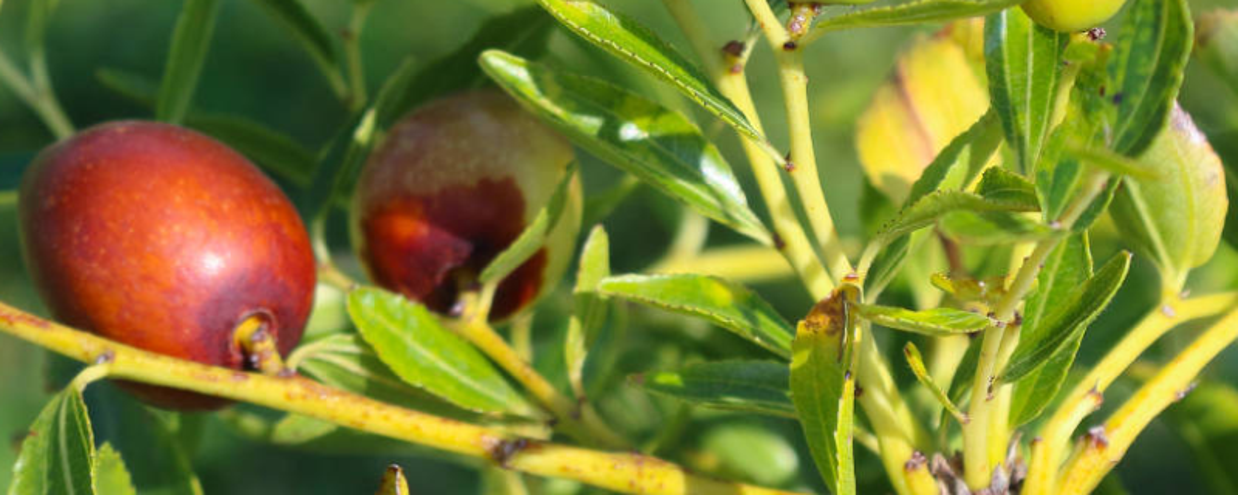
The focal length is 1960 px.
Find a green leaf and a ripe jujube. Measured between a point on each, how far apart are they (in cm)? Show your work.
Green leaf: pixel (630, 138), depth ≈ 15.2 cm
Ripe jujube: pixel (166, 245), depth ≈ 16.1 cm
Offset in the image plane ≈ 3.9 cm
Depth offset = 16.1 - 15.2 = 0.9 cm
Total distance = sqrt(offset in the image plane^2 + depth offset^2) = sqrt(3.9^2 + 0.9^2) = 4.0 cm
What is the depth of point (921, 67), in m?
0.19
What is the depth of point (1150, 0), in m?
0.12
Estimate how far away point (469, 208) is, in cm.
17.4
